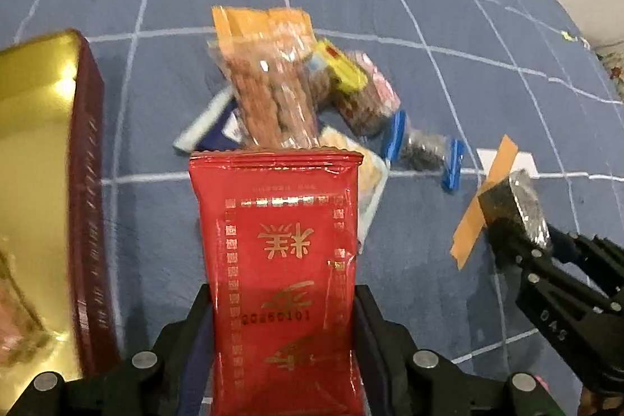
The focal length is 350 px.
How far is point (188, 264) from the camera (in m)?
0.180
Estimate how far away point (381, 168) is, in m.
0.199
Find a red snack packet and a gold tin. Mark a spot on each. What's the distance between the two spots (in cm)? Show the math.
Red snack packet: at (276, 215), depth ~ 10.8 cm
Gold tin: at (1, 141), depth ~ 18.3 cm
Offset across the image ~ 20.7 cm
Depth offset = 18.3 - 10.8 = 7.5 cm
Distance = sqrt(offset across the image**2 + depth offset**2) = sqrt(20.7**2 + 7.5**2) = 22.0 cm
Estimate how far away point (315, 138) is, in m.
0.176
